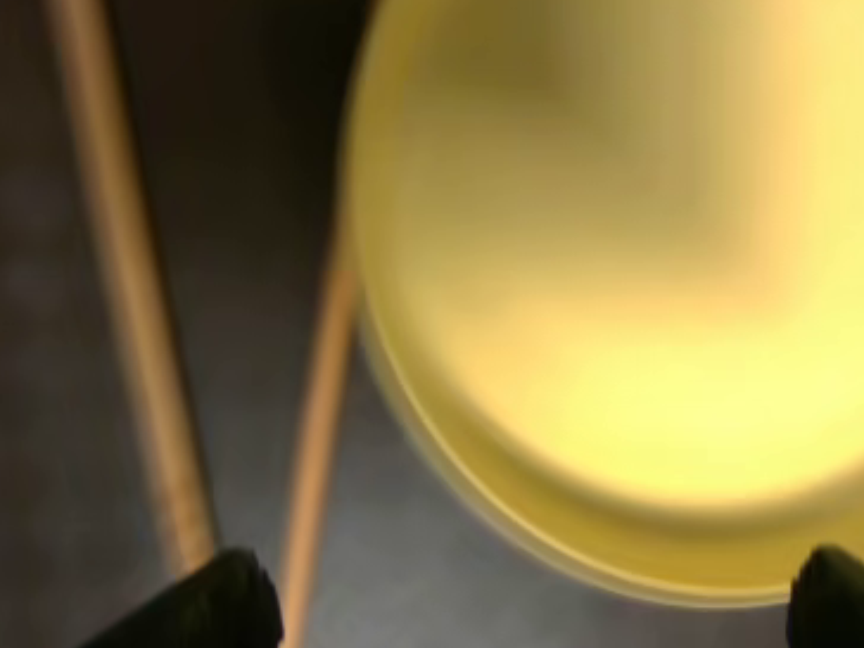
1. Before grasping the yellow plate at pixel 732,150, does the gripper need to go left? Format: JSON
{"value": false}
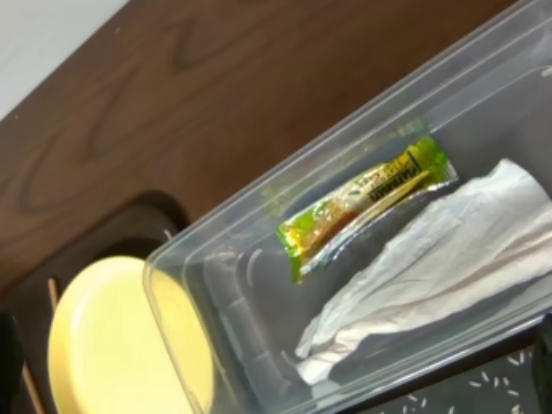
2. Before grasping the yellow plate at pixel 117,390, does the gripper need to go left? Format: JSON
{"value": true}
